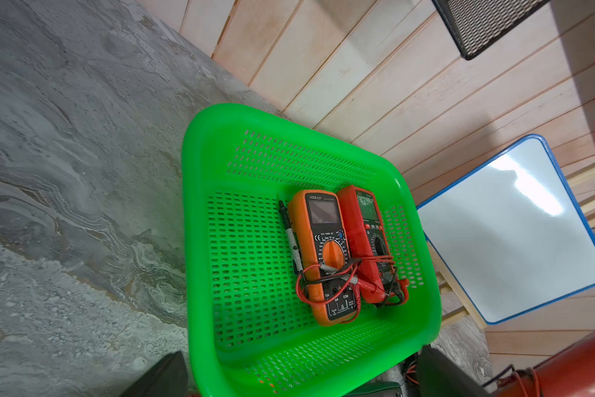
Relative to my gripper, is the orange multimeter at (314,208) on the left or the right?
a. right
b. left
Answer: a
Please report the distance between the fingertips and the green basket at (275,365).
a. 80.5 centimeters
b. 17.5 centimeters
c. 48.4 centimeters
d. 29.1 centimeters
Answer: b
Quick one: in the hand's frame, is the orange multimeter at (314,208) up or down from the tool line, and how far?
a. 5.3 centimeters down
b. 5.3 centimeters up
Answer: a
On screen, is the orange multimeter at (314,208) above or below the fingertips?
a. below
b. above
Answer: b
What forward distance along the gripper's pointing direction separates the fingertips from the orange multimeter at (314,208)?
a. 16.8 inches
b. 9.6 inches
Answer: b
